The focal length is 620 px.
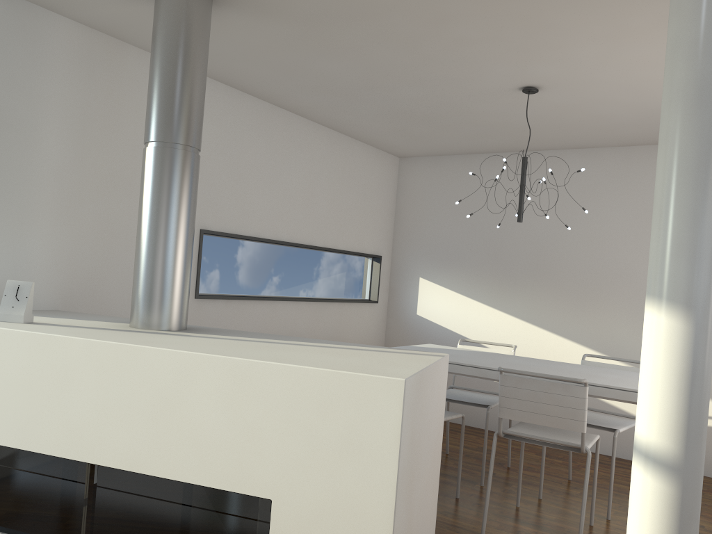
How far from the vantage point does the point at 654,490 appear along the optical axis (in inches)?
54.3

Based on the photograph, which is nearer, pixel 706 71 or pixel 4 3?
pixel 706 71

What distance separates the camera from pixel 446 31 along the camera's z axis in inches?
105

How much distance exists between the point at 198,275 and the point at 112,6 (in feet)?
4.87

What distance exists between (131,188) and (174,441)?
1764 millimetres

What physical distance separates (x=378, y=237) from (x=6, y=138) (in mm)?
3081

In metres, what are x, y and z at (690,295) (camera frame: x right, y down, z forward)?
(0.74, 0.03, 1.36)

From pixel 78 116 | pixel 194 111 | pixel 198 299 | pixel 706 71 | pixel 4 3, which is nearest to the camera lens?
pixel 706 71

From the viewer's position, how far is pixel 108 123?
10.0ft

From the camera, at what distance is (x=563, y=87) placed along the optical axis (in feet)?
10.7

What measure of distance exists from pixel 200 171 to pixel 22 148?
1022 mm

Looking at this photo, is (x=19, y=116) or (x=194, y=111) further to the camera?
(x=19, y=116)

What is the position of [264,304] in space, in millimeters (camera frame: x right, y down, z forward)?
(-608, 140, 4098)

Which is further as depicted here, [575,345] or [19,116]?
[575,345]

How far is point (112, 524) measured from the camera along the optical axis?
1.92 metres

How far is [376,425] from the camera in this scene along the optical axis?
65.6 inches

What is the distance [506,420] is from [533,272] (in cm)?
117

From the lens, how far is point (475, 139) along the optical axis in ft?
14.9

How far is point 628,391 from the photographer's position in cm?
263

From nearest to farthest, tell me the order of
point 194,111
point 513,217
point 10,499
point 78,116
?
point 10,499, point 194,111, point 78,116, point 513,217

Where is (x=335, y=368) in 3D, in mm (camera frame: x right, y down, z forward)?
(-58, 241, 1731)

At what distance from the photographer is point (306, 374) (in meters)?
1.73

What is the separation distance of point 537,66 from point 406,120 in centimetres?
130
